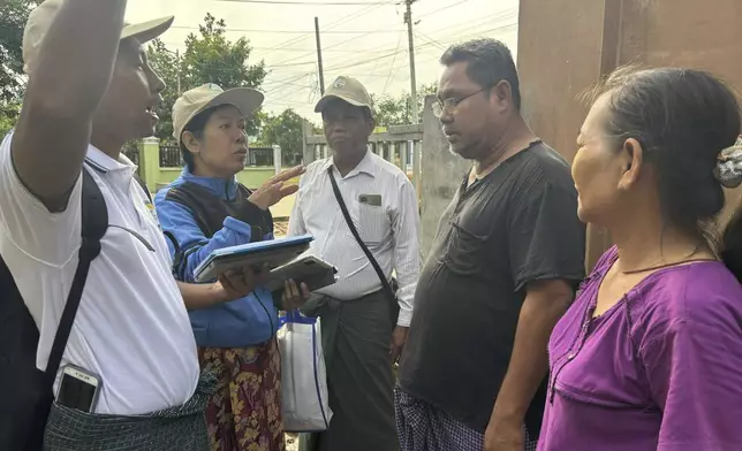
**quick check: the beige cap at pixel [211, 101] or the blue folder closer to cam?**
blue folder

**quick check: the black t-shirt or the white plastic bag at pixel [303, 375] closer to cam?**
black t-shirt

**quick check: point [70, 303] or point [487, 245] closer to cam?**
point [70, 303]

**quick check: point [350, 102] or point [572, 231] closer to cam?**
point [572, 231]

**how far the white plastic bag at pixel [303, 375] from the blue folder at pixel [251, 255]
Measure in metres.**
0.52

**Taking depth into account, what's the distance between the beige cap at pixel [211, 101] and the eyeglasses at pixel [452, 104] (metres)?**
0.63

**How far into the scene is the eyeglasses, counting from the camera (metres)?**
1.66

